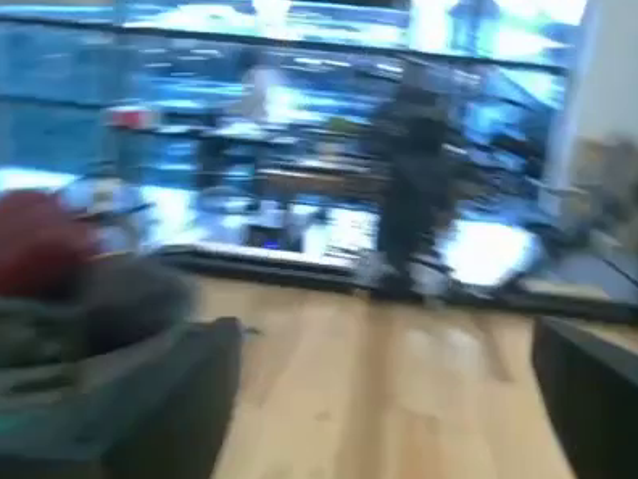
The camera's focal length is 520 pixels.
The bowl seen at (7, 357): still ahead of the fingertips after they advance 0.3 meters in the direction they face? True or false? false
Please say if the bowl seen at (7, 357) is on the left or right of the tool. left
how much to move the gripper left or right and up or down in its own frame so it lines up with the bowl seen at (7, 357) 0.180 meters left, then 0.082 meters down
